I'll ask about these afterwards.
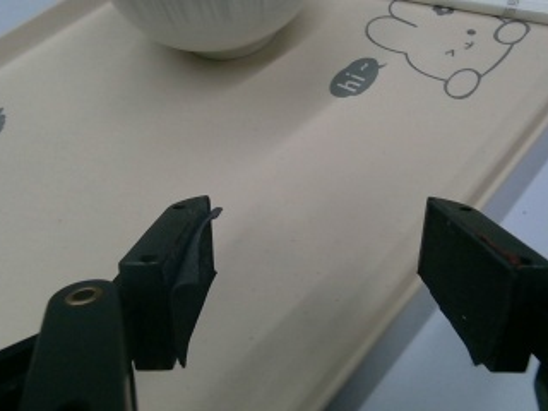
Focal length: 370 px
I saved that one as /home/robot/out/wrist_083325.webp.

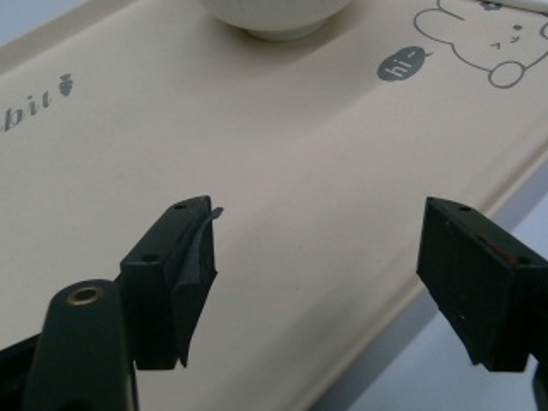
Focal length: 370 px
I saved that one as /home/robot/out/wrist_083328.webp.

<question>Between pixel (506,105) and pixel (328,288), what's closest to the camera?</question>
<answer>pixel (328,288)</answer>
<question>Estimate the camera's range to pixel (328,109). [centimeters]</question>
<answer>22.9 cm</answer>
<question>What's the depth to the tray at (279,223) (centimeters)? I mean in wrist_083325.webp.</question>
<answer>17.3 cm</answer>
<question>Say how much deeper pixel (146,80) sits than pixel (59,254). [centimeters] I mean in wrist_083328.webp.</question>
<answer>6.4 cm</answer>
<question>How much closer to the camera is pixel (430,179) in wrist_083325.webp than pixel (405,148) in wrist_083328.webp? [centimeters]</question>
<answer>3.2 cm</answer>
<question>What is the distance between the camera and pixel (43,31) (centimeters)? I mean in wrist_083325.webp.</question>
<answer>27.1 cm</answer>
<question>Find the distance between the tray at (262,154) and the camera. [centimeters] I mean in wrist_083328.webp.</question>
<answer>21.7 cm</answer>
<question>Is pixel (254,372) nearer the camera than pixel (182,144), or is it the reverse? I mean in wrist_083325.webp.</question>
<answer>pixel (254,372)</answer>
